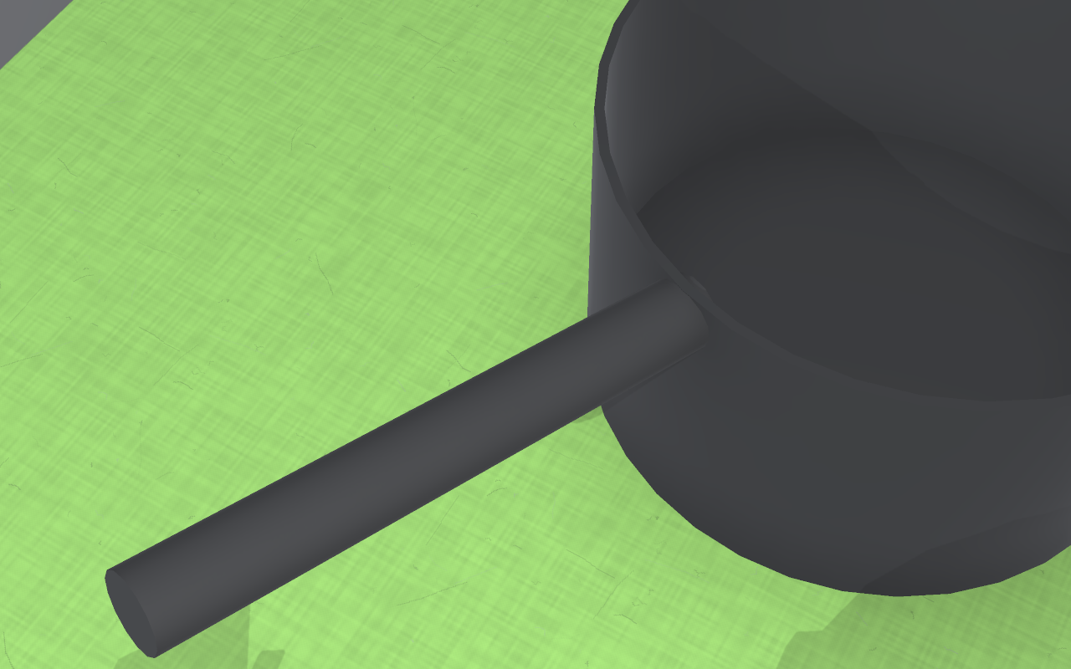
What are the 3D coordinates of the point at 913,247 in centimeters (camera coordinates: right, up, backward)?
(13.5, 3.1, -58.6)

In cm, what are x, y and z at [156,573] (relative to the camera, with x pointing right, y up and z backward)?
(-8.2, -5.2, -35.4)

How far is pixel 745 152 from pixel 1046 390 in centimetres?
14.0

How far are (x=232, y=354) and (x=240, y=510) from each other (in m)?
0.196

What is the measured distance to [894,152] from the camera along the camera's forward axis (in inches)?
24.06

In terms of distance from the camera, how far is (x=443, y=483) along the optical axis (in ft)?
1.291

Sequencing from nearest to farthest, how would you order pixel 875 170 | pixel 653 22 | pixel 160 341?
pixel 653 22 → pixel 160 341 → pixel 875 170

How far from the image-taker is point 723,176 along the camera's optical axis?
0.603 metres

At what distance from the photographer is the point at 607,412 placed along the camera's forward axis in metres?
0.543

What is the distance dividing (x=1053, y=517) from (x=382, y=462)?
0.215 metres

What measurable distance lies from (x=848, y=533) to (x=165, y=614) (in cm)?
21.5

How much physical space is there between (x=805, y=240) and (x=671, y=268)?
160 millimetres

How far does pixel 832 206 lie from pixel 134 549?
0.273m

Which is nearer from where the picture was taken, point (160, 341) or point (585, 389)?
point (585, 389)

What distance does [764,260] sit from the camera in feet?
1.908

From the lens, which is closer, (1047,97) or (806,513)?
(806,513)

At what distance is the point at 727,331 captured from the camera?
431mm

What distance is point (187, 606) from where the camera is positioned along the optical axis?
13.97 inches

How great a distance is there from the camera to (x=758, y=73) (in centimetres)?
58.3

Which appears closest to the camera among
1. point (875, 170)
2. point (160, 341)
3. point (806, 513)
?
point (806, 513)

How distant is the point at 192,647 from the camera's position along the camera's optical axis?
499mm

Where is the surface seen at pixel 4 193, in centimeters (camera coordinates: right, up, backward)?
(-19.4, 5.1, -59.7)
